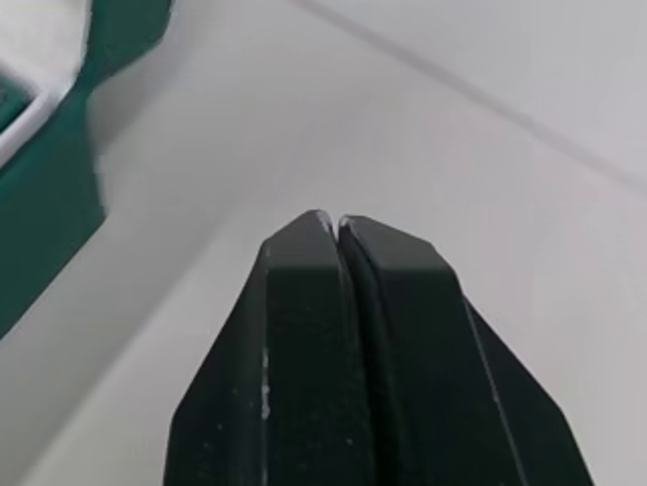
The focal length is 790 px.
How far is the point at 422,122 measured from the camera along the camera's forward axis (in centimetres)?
23.0

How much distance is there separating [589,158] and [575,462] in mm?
175

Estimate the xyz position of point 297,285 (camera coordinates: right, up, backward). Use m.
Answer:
(-0.003, -0.004, -0.074)

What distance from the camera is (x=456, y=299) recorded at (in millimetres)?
74

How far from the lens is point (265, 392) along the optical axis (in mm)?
64

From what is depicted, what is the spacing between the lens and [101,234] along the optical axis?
202 millimetres

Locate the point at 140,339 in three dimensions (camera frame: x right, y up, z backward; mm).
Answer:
(-45, -23, -192)

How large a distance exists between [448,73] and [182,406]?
0.615 feet

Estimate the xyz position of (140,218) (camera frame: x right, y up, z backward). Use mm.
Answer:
(-48, 6, -205)

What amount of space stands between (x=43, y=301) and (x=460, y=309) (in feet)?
0.473

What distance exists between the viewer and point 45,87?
0.148 m

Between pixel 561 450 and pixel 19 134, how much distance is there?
11.5 cm

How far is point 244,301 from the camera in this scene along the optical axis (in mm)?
76

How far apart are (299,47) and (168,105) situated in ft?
0.147

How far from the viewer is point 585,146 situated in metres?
0.229

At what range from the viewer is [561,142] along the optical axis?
229mm

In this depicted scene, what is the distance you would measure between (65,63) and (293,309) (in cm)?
10.2

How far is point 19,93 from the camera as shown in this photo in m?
0.146
